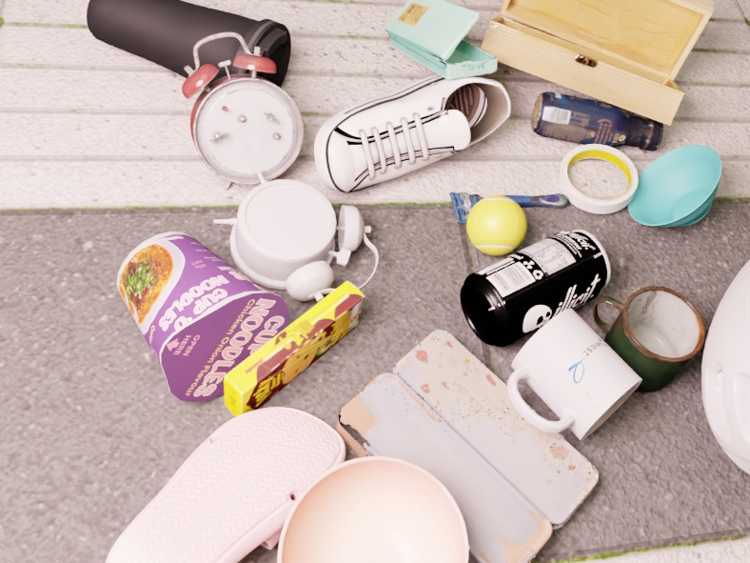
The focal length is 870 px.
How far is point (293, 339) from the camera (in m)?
0.799
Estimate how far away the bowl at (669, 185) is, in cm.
102.7
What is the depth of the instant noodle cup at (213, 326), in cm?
78.6
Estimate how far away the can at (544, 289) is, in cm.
90.1
